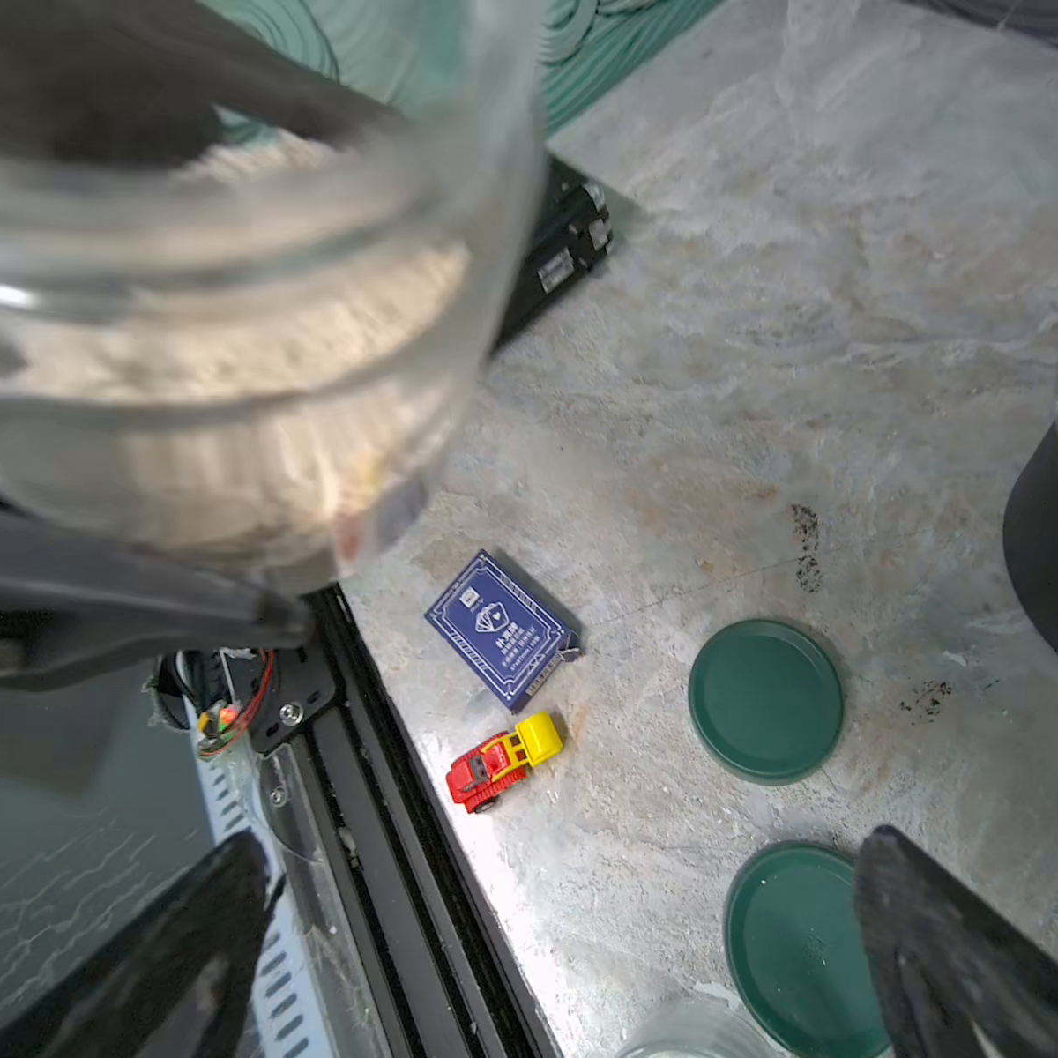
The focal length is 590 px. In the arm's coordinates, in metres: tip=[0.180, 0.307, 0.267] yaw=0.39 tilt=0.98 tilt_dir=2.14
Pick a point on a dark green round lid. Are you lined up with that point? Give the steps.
Dark green round lid: at (765, 696)
Spot straight below the gripper: (681, 866)
Gap right in the image: about 0.055 m
Gap up in the image: about 0.079 m
Image right, in the arm's axes = (cos(yaw), sin(yaw)) = (cos(0.39), sin(0.39)) = (0.925, 0.380)
Image up, in the arm's axes = (-sin(yaw), cos(yaw)) = (-0.380, 0.925)
Move = gap right * image right + gap up * image up = 0.055 * (0.925, 0.380) + 0.079 * (-0.380, 0.925) = (0.021, 0.094) m
New position = tip + move = (0.180, 0.307) + (0.021, 0.094) = (0.201, 0.401) m
Distance to move = sqrt(0.021^2 + 0.094^2) = 0.096 m
Lined up (within 0.02 m)? 0.096 >= 0.02, so no
